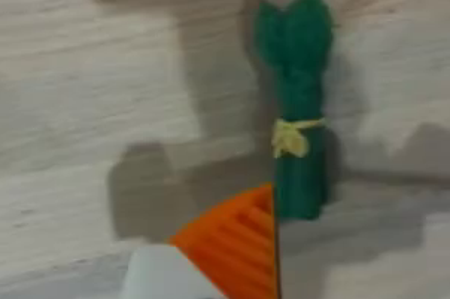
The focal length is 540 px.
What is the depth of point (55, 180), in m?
0.237
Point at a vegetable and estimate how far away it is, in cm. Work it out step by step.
Position in the image: (297, 98)
Endpoints: (292, 0), (292, 219)
Size in the image = 219 - 0 = 219 px
Physical size ~ 9.5 cm
Distance = focal length * physical size / size in the image = 540 * 9.5 / 219 = 23.4 cm
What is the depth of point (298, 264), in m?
0.284
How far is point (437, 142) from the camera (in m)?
0.284
